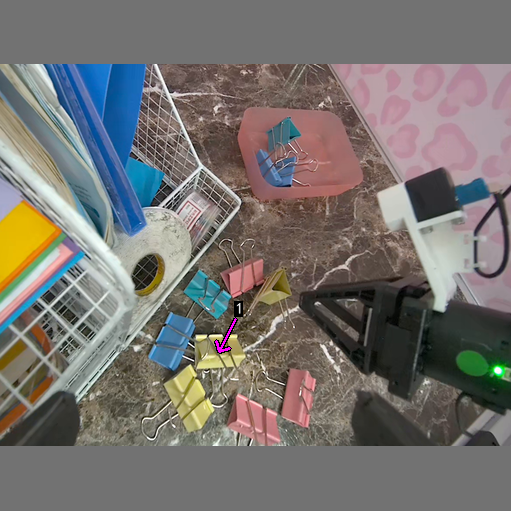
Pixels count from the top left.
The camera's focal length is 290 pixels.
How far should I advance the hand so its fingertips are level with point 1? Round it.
17 centimetres
